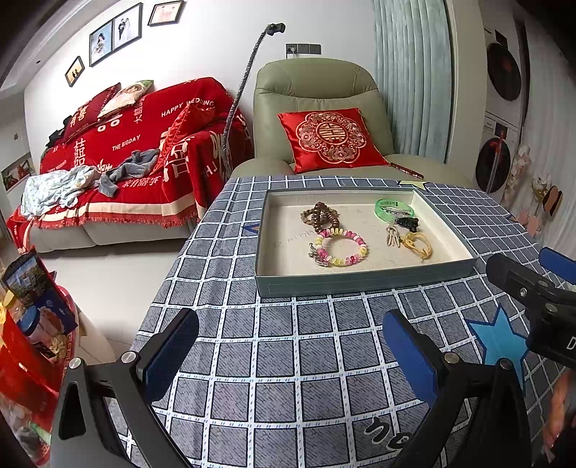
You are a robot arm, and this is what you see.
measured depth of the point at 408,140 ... 1052 millimetres
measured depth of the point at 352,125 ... 894 millimetres
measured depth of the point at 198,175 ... 796 millimetres
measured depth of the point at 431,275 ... 228 millimetres
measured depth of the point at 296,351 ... 190 millimetres
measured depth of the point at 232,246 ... 318 millimetres
